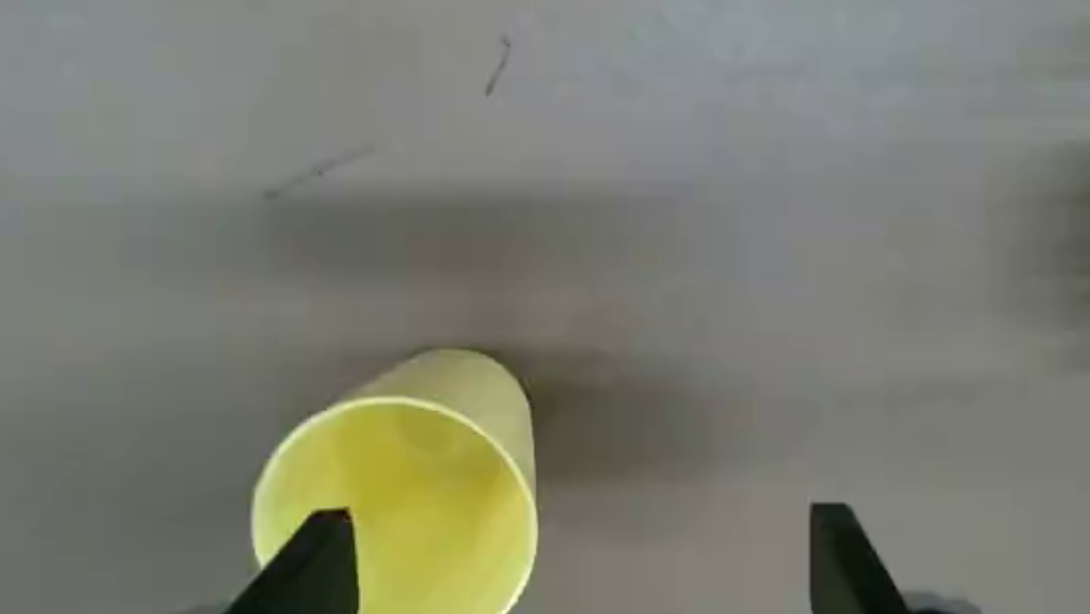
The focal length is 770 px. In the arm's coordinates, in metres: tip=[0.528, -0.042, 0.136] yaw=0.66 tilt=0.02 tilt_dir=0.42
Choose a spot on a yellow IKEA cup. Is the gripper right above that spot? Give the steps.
Yellow IKEA cup: pixel (423, 449)
Spot straight below the gripper: (601, 344)
Offset right in the image ≈ -0.066 m
Offset up in the image ≈ -0.038 m
Image right, in the arm's axes = (cos(yaw), sin(yaw)) = (cos(0.66), sin(0.66)) = (0.790, 0.613)
Image up, in the arm's axes = (-sin(yaw), cos(yaw)) = (-0.613, 0.790)
Move = offset right × image right + offset up × image up = -0.066 × (0.790, 0.613) + (-0.038) × (-0.613, 0.790) = (-0.029, -0.070) m
Goal = tip + move = (0.528, -0.042) + (-0.029, -0.070) = (0.499, -0.112) m
Length of the move = √((-0.029)² + (-0.070)²) = 0.076 m
Lined up (within 0.02 m)? 0.076 ≥ 0.02, so no
